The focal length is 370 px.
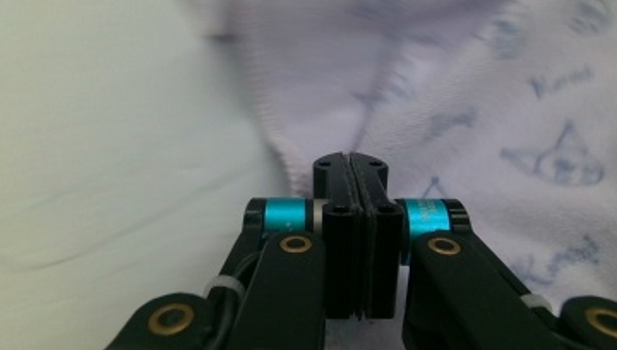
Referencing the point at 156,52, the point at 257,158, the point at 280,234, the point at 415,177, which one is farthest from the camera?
the point at 156,52

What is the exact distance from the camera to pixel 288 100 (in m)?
0.128

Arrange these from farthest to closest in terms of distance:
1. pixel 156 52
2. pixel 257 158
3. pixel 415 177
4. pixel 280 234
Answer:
pixel 156 52 → pixel 257 158 → pixel 415 177 → pixel 280 234

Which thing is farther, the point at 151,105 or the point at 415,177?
the point at 151,105

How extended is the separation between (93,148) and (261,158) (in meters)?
0.061

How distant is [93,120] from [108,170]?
0.025 m

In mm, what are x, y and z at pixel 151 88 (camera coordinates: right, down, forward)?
(-62, -34, 147)

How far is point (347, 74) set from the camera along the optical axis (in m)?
0.133

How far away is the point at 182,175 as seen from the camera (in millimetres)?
127

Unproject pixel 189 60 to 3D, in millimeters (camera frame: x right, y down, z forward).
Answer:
(-50, -48, 155)

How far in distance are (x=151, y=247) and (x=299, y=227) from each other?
0.057 m

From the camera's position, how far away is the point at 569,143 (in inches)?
4.46

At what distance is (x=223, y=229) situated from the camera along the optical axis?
11.7 cm

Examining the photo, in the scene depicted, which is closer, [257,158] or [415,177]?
[415,177]

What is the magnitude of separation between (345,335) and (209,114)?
0.094 metres

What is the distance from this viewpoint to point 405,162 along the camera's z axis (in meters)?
0.111

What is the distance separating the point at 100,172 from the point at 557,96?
160 mm

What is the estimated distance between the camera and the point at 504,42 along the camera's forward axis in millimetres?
145

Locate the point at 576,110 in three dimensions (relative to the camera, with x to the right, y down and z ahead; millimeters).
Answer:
(90, -22, 123)

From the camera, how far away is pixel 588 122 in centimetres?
11.9

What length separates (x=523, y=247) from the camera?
3.73 inches

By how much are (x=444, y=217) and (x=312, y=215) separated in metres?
0.028

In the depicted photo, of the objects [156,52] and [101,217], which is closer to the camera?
[101,217]
